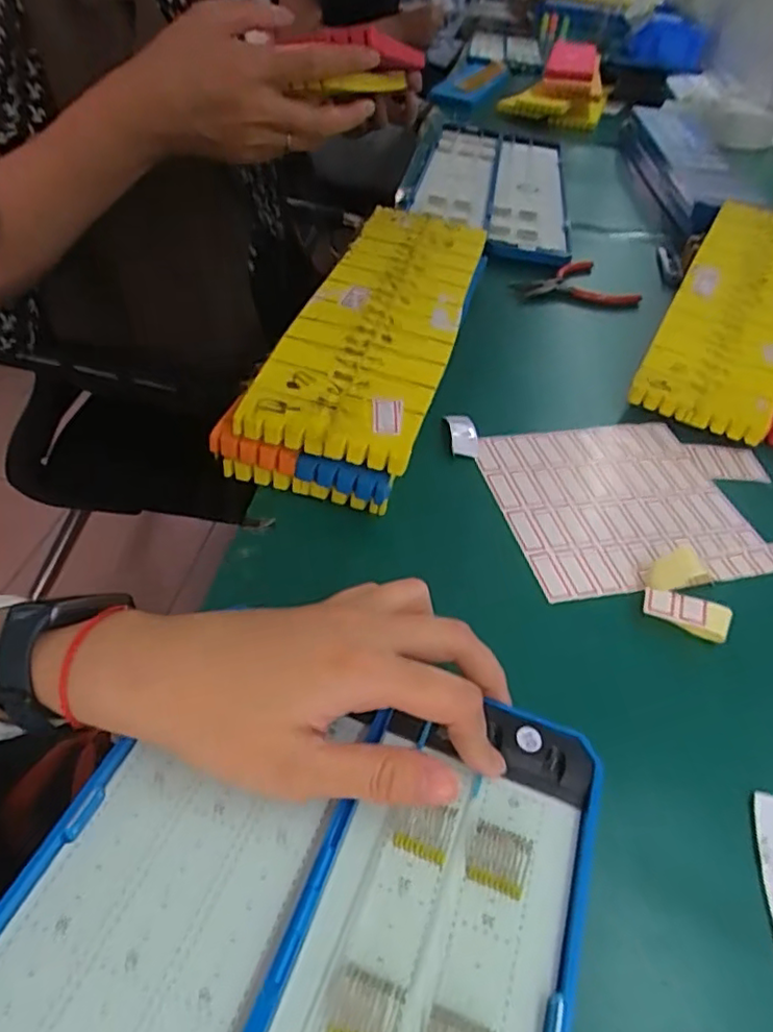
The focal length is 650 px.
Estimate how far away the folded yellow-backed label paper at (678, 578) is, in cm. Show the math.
Edge pixels: (687, 545), (687, 633)
Real size parallel to the image plane ≈ 4.5 cm
Size in the image = 633 - 545 = 88 px
Depth = focal length × real size / size in the image = 650 × 4.5 / 88 = 33.2 cm
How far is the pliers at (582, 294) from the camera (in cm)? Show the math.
Edge pixels: (516, 285), (641, 299)
Real size parallel to the image plane ≈ 12.0 cm
Size in the image = √((641 - 516)² + (299 - 285)²) = 126 px
Depth = focal length × real size / size in the image = 650 × 12.0 / 126 = 61.9 cm
